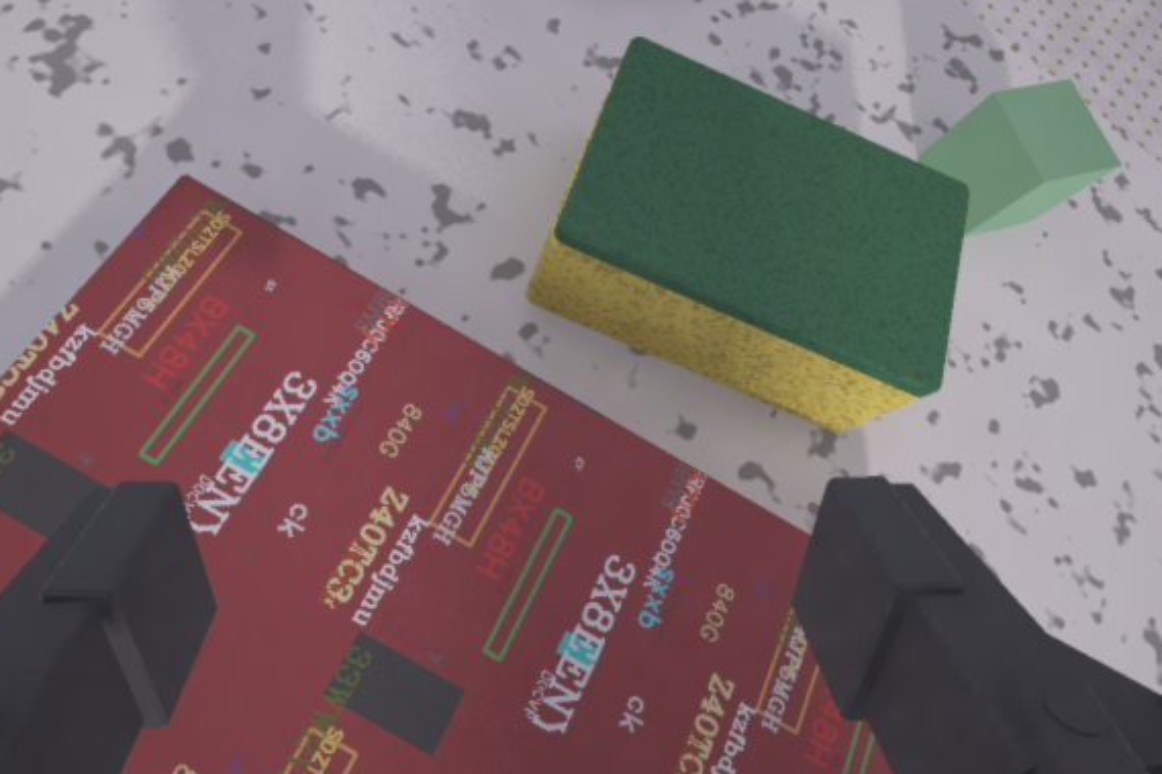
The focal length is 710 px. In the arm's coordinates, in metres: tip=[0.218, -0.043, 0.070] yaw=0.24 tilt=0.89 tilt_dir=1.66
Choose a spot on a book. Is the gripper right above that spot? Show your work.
Book: pixel (391, 632)
Spot straight below the gripper: (460, 573)
Error right in the picture ≈ -0.013 m
Error up in the picture ≈ -0.011 m
Picture right, in the arm's axes = (cos(yaw), sin(yaw)) = (cos(0.24), sin(0.24)) = (0.971, 0.238)
Picture up, in the arm's axes = (-sin(yaw), cos(yaw)) = (-0.238, 0.971)
Move = error right * picture right + error up * picture up = -0.013 * (0.971, 0.238) + (-0.011) * (-0.238, 0.971) = (-0.010, -0.014) m
New position = tip + move = (0.218, -0.043) + (-0.010, -0.014) = (0.208, -0.057) m
Length of the move = sqrt((-0.010)^2 + (-0.014)^2) = 0.017 m
Lined up (within 0.02 m)? 0.017 < 0.02, so yes
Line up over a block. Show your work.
Block: pixel (1022, 154)
Spot straight below the gripper: (460, 573)
Error right in the picture ≈ 0.163 m
Error up in the picture ≈ 0.119 m
Picture right, in the arm's axes = (cos(yaw), sin(yaw)) = (cos(0.24), sin(0.24)) = (0.971, 0.238)
Picture up, in the arm's axes = (-sin(yaw), cos(yaw)) = (-0.238, 0.971)
Move = error right * picture right + error up * picture up = 0.163 * (0.971, 0.238) + 0.119 * (-0.238, 0.971) = (0.130, 0.154) m
New position = tip + move = (0.218, -0.043) + (0.130, 0.154) = (0.348, 0.111) m
Length of the move = sqrt(0.130^2 + 0.154^2) = 0.202 m
Already lined up (within 0.02 m)? 0.202 >= 0.02, so no
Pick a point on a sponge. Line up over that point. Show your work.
Sponge: pixel (756, 244)
Spot straight below the gripper: (460, 573)
Error right in the picture ≈ 0.068 m
Error up in the picture ≈ 0.075 m
Picture right, in the arm's axes = (cos(yaw), sin(yaw)) = (cos(0.24), sin(0.24)) = (0.971, 0.238)
Picture up, in the arm's axes = (-sin(yaw), cos(yaw)) = (-0.238, 0.971)
Move = error right * picture right + error up * picture up = 0.068 * (0.971, 0.238) + 0.075 * (-0.238, 0.971) = (0.048, 0.089) m
New position = tip + move = (0.218, -0.043) + (0.048, 0.089) = (0.266, 0.046) m
Length of the move = sqrt(0.048^2 + 0.089^2) = 0.101 m
Already lined up (within 0.02 m)? 0.101 >= 0.02, so no
